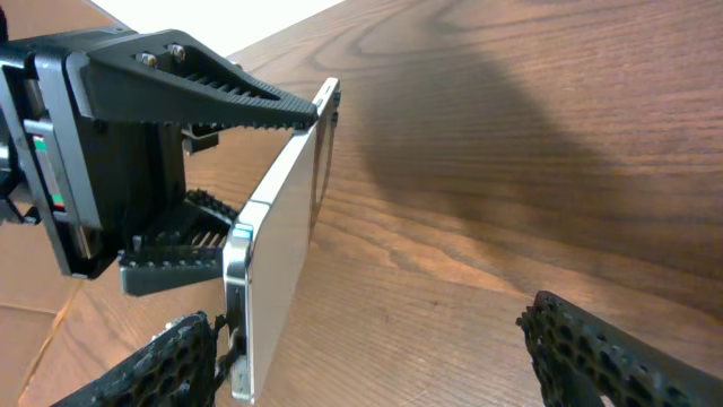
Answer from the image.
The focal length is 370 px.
Is pixel x=629, y=124 farther from the camera than pixel x=310, y=37, or is it the other way around?
pixel x=310, y=37
Work out how far pixel x=520, y=123 is from pixel x=426, y=285. Give it in centimeters. No need to be exact. Number only.
13
What's the z-distance of pixel x=641, y=70 from the camera? Give it in centimeters. No need to be exact. Number only.
21
